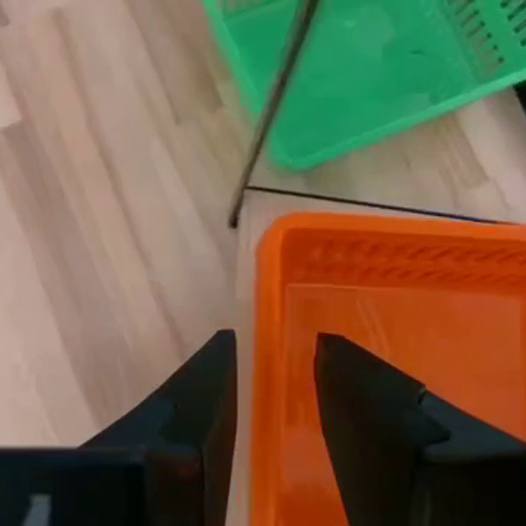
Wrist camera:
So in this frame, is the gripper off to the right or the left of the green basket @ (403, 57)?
left
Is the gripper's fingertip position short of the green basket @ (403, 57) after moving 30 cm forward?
no
